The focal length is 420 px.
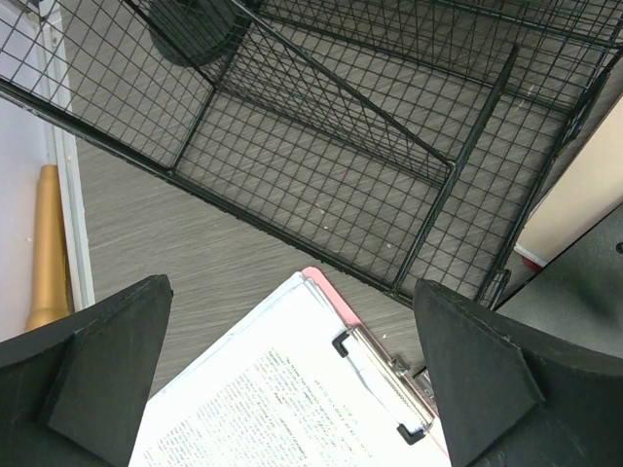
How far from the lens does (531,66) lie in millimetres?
337

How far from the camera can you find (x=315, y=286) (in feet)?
1.165

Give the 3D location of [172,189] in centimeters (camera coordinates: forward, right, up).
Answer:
(40.8, -13.7, 4.3)

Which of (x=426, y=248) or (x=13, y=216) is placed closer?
(x=426, y=248)

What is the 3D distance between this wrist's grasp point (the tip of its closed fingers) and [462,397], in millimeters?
67

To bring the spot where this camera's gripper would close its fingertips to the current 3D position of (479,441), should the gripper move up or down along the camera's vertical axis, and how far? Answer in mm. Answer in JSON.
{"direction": "down", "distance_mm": 29}

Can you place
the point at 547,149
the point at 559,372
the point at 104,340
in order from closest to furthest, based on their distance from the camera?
the point at 559,372
the point at 104,340
the point at 547,149

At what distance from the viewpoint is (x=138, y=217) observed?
0.414 meters

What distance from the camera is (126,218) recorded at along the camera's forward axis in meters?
0.417

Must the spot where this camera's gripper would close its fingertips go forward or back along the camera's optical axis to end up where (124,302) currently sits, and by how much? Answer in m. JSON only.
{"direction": "back", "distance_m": 0.036}

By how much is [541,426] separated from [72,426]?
0.090 metres

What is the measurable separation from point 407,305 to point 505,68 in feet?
0.588

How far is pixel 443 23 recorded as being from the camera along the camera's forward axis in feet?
1.187

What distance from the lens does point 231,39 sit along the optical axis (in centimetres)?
41.0

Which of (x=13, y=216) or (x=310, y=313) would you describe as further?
(x=13, y=216)

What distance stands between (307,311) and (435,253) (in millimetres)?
115

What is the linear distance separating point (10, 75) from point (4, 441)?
0.560 metres

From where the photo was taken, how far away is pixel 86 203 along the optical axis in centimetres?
43.2

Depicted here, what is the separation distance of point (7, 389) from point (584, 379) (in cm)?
8.9

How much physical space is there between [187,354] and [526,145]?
336mm

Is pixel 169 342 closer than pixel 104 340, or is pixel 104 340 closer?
pixel 104 340

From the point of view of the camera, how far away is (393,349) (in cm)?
33.7

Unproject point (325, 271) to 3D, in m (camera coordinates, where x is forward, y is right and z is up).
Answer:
(0.360, 0.012, -0.033)

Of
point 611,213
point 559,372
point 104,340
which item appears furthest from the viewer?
point 611,213

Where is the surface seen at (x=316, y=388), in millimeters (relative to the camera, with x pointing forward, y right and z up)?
(341, 4, -126)

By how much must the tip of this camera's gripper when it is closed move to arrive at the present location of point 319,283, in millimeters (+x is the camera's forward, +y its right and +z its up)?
(208, 15, -24)

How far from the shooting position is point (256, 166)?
390 millimetres
